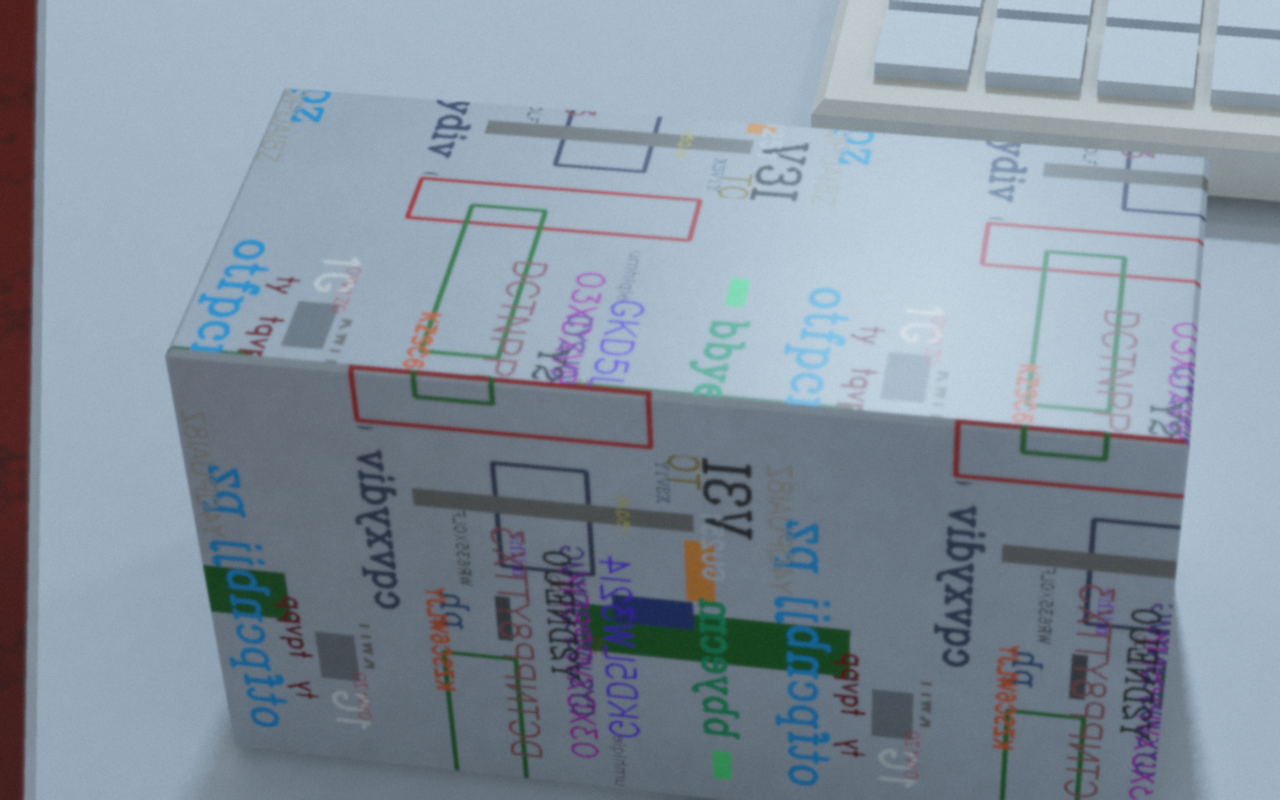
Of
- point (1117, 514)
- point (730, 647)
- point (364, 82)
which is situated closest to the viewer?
point (1117, 514)

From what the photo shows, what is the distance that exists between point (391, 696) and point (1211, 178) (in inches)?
7.07

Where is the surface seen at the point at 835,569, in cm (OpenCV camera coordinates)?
(2.5, 2.2, 40.0)

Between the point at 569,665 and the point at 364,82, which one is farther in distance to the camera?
the point at 364,82

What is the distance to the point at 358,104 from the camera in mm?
434

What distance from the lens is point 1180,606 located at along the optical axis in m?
0.459

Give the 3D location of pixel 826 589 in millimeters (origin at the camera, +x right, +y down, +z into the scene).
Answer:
(24, 24, 403)

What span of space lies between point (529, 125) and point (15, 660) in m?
0.974

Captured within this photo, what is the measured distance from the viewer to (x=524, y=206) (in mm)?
416

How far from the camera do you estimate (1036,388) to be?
1.261 feet

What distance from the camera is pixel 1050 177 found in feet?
1.365

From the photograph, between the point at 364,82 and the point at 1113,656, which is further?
the point at 364,82

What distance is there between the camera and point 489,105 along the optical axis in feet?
1.420

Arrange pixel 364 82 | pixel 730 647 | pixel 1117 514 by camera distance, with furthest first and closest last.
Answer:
pixel 364 82
pixel 730 647
pixel 1117 514

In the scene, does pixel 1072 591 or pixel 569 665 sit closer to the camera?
pixel 1072 591

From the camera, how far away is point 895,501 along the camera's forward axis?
391 millimetres

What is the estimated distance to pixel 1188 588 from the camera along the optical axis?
46.2 cm

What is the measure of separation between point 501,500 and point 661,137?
0.058 meters

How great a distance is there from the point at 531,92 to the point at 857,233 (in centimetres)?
16.4

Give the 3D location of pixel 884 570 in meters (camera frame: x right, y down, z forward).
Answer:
(0.031, 0.022, 0.399)

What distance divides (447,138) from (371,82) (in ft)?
0.466

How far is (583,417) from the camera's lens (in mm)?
390

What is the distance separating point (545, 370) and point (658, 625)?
0.140 ft
